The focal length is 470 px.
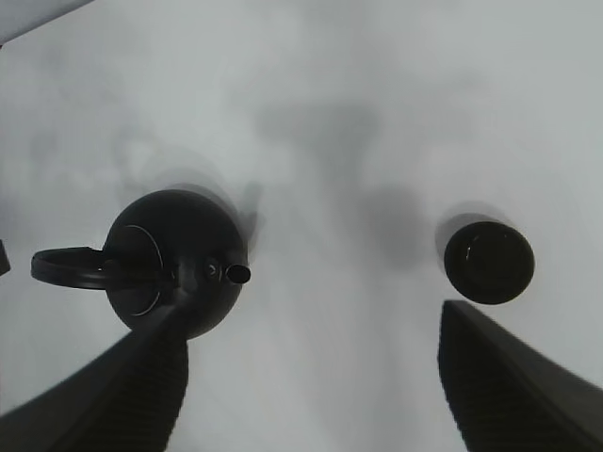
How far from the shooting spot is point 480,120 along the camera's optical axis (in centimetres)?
32.5

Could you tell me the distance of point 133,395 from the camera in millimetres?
87

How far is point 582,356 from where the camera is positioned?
0.296 m

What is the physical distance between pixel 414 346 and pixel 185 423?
23.7 cm

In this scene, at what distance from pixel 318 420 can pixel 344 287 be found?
0.109 m

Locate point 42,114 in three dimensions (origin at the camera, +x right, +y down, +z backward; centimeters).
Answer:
(-29.5, -10.9, -54.3)

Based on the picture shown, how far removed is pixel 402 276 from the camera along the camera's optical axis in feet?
1.146

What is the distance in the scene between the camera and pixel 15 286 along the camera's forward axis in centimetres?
56.2

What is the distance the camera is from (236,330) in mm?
418

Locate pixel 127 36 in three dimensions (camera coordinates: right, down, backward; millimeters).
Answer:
(-176, -176, -481)

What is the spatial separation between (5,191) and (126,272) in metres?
0.375

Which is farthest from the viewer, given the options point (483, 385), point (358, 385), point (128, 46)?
point (128, 46)

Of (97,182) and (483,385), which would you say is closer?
(483,385)

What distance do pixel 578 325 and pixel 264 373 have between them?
241mm

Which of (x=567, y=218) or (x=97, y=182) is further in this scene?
(x=97, y=182)

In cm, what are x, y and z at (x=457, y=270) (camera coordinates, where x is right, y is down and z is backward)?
(10.2, 4.0, -31.0)

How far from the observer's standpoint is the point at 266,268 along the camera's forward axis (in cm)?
40.5

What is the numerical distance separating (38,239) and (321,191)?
1.184ft

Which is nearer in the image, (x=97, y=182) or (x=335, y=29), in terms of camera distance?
(x=335, y=29)

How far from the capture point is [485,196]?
32.3 cm

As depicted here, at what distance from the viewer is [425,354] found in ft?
1.118

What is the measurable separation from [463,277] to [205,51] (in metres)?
0.298

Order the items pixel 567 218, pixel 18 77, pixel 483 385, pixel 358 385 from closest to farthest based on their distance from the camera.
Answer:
pixel 483 385 → pixel 567 218 → pixel 358 385 → pixel 18 77
